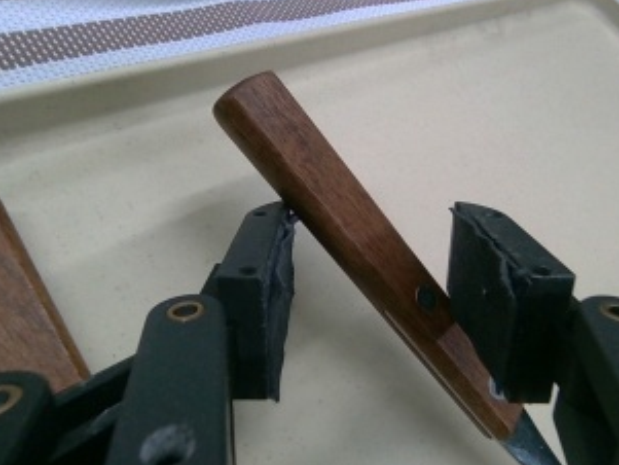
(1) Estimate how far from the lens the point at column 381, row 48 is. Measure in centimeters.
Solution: About 17.3 cm.
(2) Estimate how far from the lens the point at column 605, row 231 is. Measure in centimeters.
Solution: About 18.5 cm.
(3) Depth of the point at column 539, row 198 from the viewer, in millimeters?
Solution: About 177 mm.
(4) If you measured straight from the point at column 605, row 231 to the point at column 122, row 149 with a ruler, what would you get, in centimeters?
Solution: About 18.9 cm.
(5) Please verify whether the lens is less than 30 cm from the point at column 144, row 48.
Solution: Yes.
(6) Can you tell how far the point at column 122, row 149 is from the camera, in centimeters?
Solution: About 11.5 cm.
